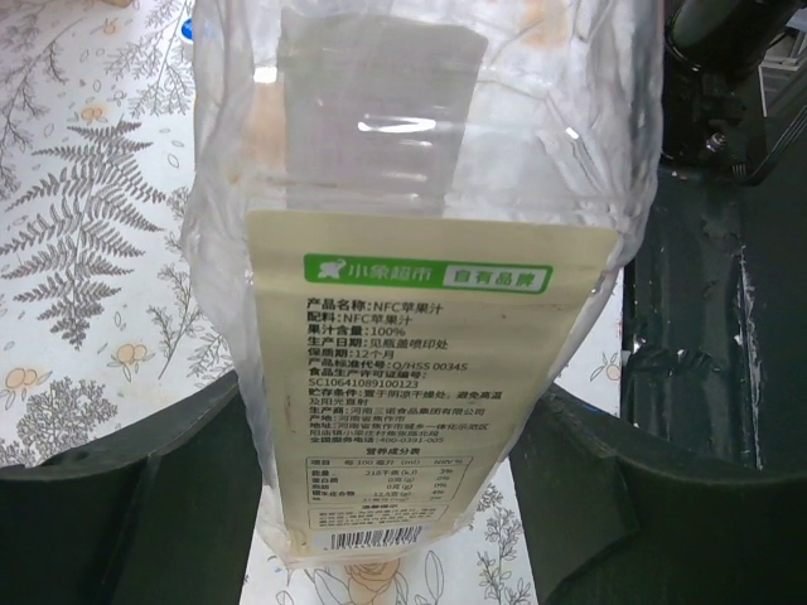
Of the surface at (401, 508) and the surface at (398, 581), the surface at (401, 508) is higher.
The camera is 263mm above the table.
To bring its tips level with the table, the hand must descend 117mm.
